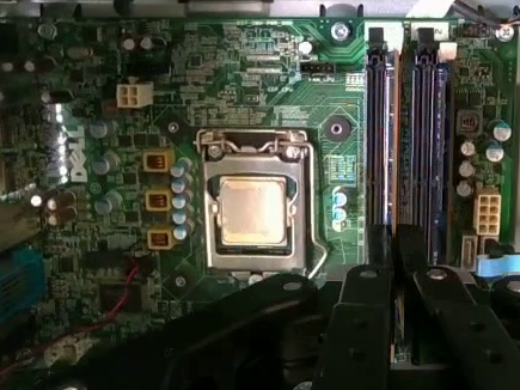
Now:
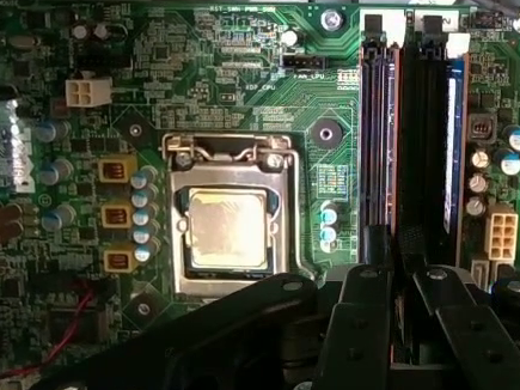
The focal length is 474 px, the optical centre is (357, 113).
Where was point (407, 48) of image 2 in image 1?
[404, 55]
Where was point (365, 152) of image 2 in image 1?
[370, 144]
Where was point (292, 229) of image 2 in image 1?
[308, 211]
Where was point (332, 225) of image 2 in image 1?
[343, 206]
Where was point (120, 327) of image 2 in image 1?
[159, 297]
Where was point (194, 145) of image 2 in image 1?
[224, 139]
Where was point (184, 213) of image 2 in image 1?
[216, 198]
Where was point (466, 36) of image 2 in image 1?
[455, 44]
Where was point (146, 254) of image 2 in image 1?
[183, 233]
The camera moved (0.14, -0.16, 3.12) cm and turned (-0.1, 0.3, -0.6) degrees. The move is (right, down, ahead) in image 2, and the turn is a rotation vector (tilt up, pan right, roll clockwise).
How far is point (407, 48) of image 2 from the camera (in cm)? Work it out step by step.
Same point in image 1: (404, 55)
Lens distortion: small
With the camera's turn undone = (404, 55) rotated by (0.1, -0.3, 0.6) degrees = (402, 55)
Shift in y = 55 - 48 = 7 px, too small to triangulate
Depth ≈ 16.2 cm
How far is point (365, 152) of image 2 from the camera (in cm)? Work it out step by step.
Same point in image 1: (370, 144)
Lens distortion: small
With the camera's turn undone = (370, 144) rotated by (0.1, -0.3, 0.6) degrees = (367, 143)
Shift in y = 143 - 152 = -9 px, too small to triangulate
Depth ≈ 17.2 cm
